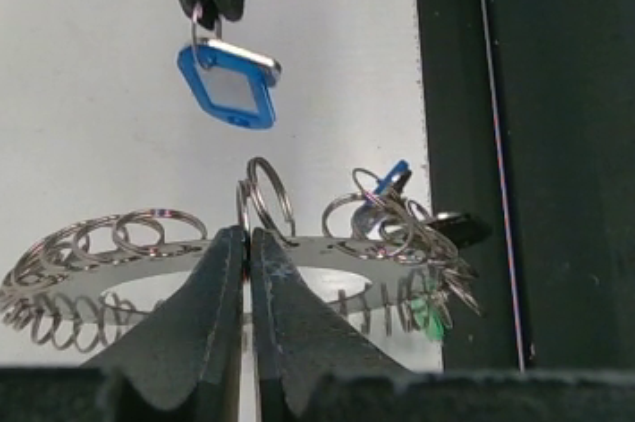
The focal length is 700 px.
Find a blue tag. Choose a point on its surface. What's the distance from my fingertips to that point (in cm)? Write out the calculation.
Where the fingertips would meet: pixel (246, 245), depth ≈ 14.9 cm
Blue tag: pixel (233, 83), depth ≈ 17.5 cm
Forward = object depth - fingertip depth = 17.5 - 14.9 = 2.6 cm
Right of the fingertips ≈ -0.4 cm
Down from the fingertips ≈ -3.7 cm
Distance = √(forward² + right² + down²) = √(2.6² + (-0.4)² + (-3.7)²) = 4.5 cm
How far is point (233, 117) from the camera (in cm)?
18.5
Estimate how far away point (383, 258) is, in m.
0.175
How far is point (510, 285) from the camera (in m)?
0.321
